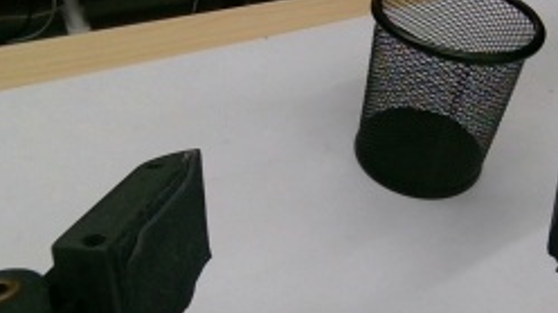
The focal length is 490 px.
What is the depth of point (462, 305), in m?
0.243
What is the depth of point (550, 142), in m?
0.344
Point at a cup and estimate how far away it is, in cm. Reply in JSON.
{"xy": [460, 34], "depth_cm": 30.0}
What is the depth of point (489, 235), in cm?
27.8
